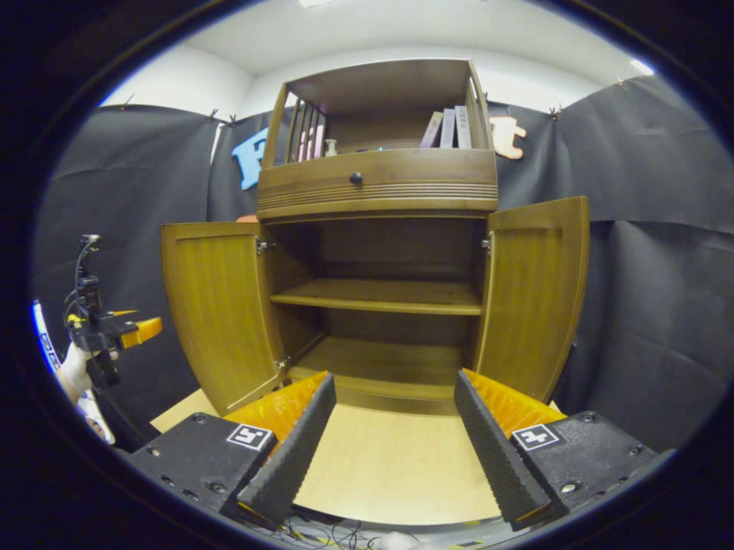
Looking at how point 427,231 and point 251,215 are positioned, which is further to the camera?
point 251,215

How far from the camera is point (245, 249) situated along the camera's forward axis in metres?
0.515

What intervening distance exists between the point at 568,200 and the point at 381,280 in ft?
2.142

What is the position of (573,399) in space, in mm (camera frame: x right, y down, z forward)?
(933, 661, 673)

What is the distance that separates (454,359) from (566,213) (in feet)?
2.232

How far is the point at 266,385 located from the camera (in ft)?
1.841

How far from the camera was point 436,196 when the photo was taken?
0.434 m

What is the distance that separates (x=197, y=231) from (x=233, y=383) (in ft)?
1.251

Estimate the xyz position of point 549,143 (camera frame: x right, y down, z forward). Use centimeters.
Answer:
(85.8, -75.1, 77.1)

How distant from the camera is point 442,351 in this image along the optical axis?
78.9 centimetres

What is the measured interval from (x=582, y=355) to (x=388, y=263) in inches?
38.97

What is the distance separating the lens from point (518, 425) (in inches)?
2.77

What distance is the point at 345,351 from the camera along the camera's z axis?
82.3 cm

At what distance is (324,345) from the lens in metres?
0.870

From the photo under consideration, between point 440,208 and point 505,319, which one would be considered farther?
point 440,208

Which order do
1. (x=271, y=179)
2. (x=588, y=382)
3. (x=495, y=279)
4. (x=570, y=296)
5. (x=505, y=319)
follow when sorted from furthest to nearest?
(x=588, y=382) → (x=271, y=179) → (x=495, y=279) → (x=505, y=319) → (x=570, y=296)

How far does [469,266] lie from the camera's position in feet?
2.585

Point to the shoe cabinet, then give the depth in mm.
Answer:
(381, 230), 842 mm
